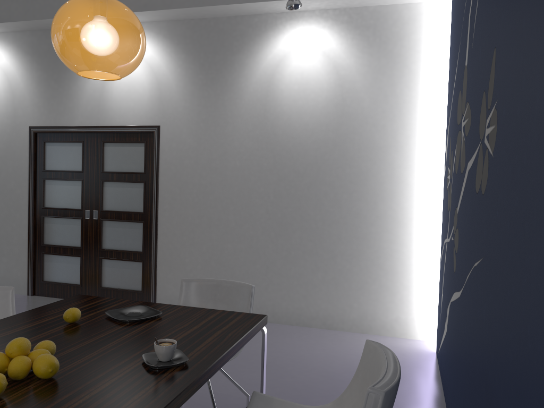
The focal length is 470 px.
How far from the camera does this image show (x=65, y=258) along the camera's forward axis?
5651mm

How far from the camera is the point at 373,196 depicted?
460 centimetres

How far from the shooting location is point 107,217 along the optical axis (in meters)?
5.45

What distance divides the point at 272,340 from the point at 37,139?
373cm

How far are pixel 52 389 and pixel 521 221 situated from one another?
148 cm

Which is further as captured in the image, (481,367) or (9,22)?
(9,22)

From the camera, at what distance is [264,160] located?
489cm

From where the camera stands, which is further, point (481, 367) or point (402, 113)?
point (402, 113)

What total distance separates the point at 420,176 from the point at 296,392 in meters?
2.33

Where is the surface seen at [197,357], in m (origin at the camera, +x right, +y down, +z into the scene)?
(-0.28, 0.58, 1.77)

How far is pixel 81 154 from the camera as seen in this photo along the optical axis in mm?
5544

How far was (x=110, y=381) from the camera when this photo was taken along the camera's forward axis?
154 cm

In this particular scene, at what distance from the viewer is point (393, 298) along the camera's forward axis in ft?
15.0

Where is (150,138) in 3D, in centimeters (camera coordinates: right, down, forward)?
(-136, -73, 527)

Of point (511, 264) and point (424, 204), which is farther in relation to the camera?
point (424, 204)

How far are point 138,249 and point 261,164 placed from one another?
5.78ft

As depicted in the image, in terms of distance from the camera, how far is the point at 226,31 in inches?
196

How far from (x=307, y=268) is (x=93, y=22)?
3501 millimetres

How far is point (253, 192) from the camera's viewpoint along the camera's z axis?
4.94 m

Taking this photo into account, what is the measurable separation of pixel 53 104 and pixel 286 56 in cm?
287

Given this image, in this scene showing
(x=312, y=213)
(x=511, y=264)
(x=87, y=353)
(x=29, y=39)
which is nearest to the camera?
(x=511, y=264)

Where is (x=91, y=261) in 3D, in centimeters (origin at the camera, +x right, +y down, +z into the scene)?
(-212, 67, 553)

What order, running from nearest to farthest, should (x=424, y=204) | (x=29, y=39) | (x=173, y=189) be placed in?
(x=424, y=204) < (x=173, y=189) < (x=29, y=39)
